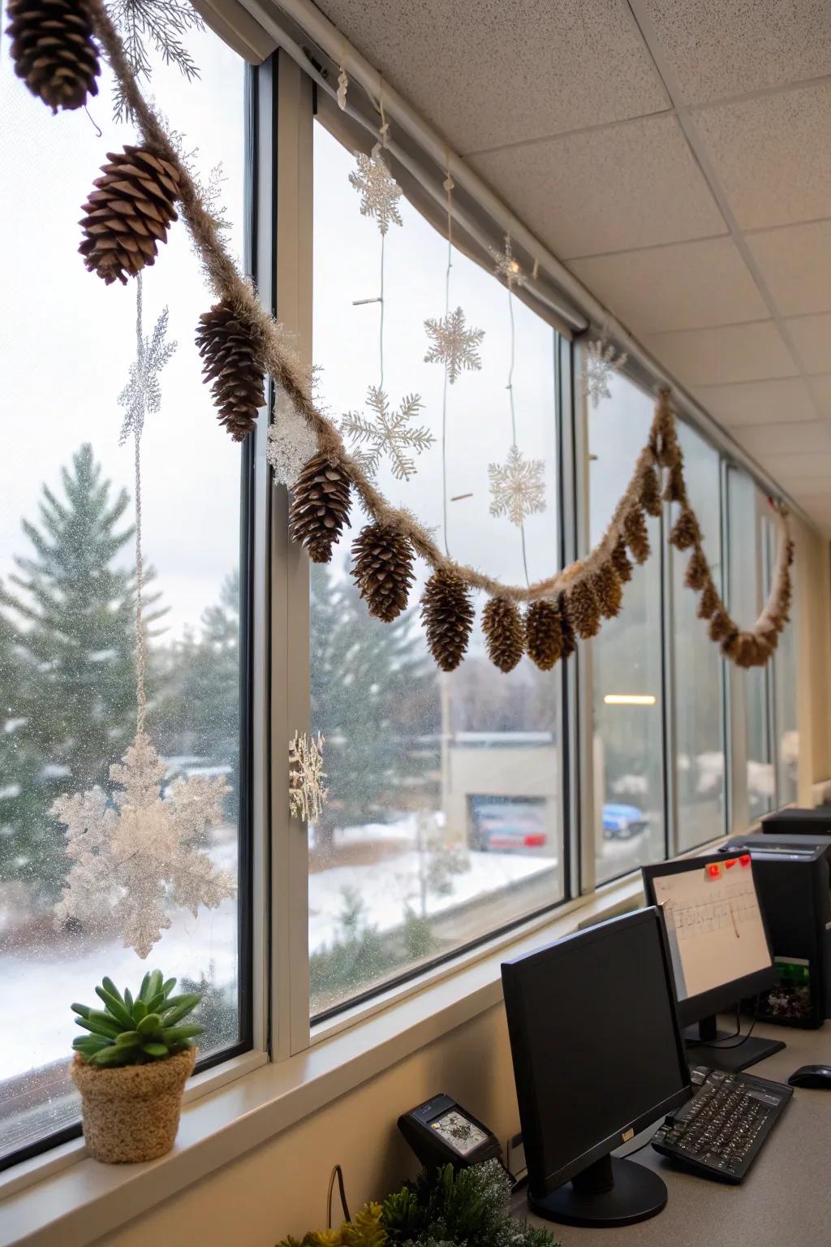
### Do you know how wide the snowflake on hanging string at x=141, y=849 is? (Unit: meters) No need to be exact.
about 0.2 m

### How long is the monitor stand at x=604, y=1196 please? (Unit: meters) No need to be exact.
about 0.2 m

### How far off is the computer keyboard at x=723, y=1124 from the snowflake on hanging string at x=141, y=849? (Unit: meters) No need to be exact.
about 1.0 m

